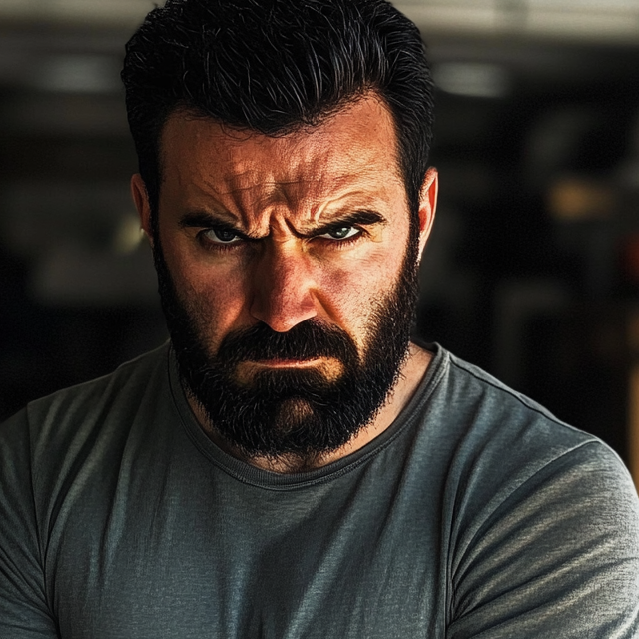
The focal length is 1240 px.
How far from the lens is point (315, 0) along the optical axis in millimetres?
1139

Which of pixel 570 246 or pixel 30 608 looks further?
pixel 570 246

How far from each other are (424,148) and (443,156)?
4.16 metres

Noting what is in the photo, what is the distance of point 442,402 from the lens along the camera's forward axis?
124 centimetres

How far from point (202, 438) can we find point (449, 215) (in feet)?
13.7

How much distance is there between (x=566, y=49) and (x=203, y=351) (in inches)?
163

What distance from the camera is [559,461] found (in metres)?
1.17

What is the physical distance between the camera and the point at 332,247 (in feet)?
3.69

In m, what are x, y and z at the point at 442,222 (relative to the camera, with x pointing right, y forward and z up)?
(0.52, 5.29, 0.41)

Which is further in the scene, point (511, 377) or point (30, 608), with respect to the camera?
point (511, 377)

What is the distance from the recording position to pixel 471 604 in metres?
1.12

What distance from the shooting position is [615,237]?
15.3 ft

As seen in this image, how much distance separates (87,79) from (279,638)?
3.97 metres

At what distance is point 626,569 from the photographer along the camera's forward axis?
1125 millimetres

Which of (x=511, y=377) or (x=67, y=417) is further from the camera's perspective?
(x=511, y=377)

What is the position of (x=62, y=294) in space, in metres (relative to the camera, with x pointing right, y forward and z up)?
(-1.03, 4.97, 0.10)

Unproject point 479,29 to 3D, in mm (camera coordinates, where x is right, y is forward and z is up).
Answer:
(597, 4736, 1082)

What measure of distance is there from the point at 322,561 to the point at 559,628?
0.73 feet

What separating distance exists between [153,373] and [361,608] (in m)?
0.36

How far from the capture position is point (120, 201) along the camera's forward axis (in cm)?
514

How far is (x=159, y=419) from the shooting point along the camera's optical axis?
4.16 feet
